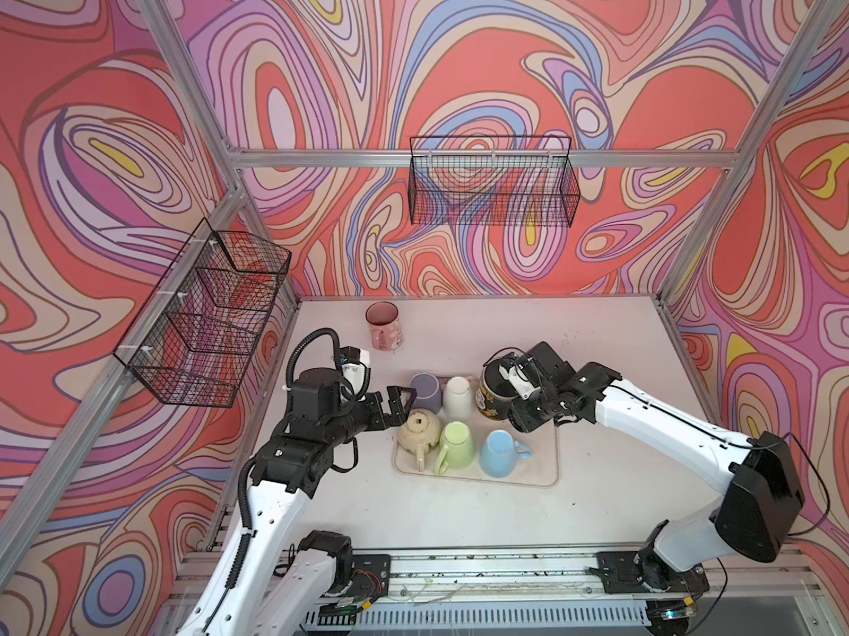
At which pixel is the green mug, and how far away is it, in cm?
(457, 449), 82.5 cm
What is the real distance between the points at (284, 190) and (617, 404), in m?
0.929
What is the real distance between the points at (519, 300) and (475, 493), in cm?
62.5
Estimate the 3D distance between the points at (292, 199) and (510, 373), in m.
0.727
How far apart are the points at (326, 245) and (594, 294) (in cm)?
84.8
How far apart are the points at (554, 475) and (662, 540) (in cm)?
26.8
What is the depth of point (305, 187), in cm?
98.7
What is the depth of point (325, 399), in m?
0.552
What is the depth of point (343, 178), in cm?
97.4
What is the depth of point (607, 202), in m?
1.034
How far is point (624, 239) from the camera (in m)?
1.121
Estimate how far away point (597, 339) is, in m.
1.129
